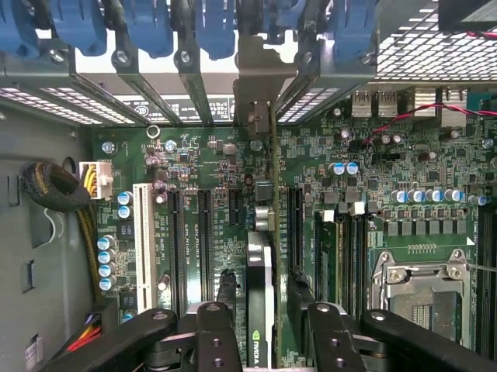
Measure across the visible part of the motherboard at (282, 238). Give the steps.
True span ≈ 27.1 cm
Edges: (100, 248), (479, 228)
Span in pixels = √((479 − 100)² + (248 − 228)²) = 380 px
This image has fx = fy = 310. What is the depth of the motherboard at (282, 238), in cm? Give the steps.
Depth = focal length × true span ÷ span in pixels = 310 × 27.1 ÷ 380 = 22.1 cm
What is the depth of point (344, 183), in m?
0.217
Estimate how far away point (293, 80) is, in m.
0.111
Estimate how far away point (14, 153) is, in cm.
14.0
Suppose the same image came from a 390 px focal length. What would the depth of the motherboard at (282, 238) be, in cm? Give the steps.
Depth = focal length × true span ÷ span in pixels = 390 × 27.1 ÷ 380 = 27.8 cm
